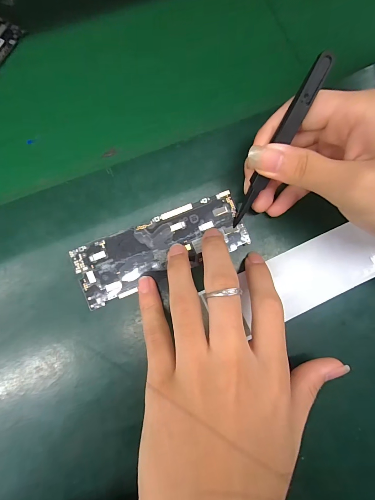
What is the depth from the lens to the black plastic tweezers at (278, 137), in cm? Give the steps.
Edges: (329, 53), (234, 227)
Real size parallel to the image plane ≈ 12.8 cm
Size in the image = √((329 − 234)² + (227 − 53)²) = 198 px
Focal length ≈ 280 px
Depth = focal length × real size ÷ size in the image = 280 × 12.8 ÷ 198 = 18.1 cm
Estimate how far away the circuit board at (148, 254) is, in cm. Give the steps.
Edges: (78, 281), (234, 216)
Real size parallel to the image plane ≈ 12.3 cm
Size in the image = √((234 − 78)² + (281 − 216)²) = 169 px
Depth = focal length × real size ÷ size in the image = 280 × 12.3 ÷ 169 = 20.4 cm
